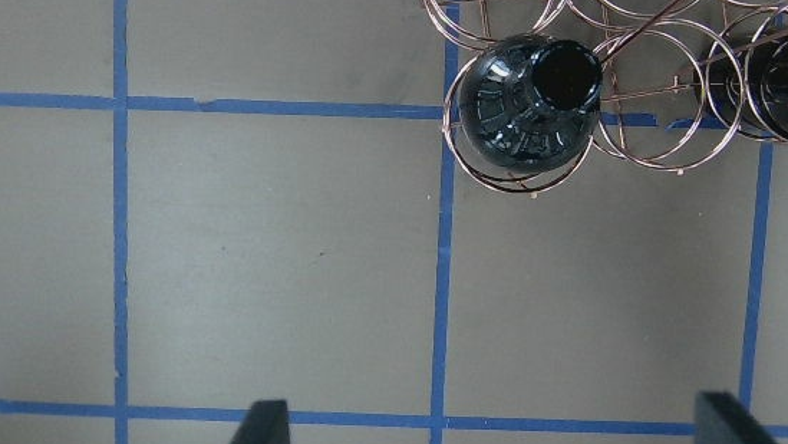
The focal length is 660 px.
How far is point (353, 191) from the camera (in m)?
0.50
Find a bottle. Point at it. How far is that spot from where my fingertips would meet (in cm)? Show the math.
Where the fingertips would meet: pixel (488, 410), depth ≈ 16.0 cm
Bottle: pixel (513, 128), depth ≈ 31.3 cm
Ahead = object depth - fingertip depth = 31.3 - 16.0 = 15.3 cm
Right of the fingertips ≈ 2.2 cm
Down from the fingertips ≈ -7.5 cm
Total distance = √(ahead² + right² + down²) = √(15.3² + 2.2² + (-7.5)²) = 17.2 cm
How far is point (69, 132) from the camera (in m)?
0.49
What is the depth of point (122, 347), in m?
0.51
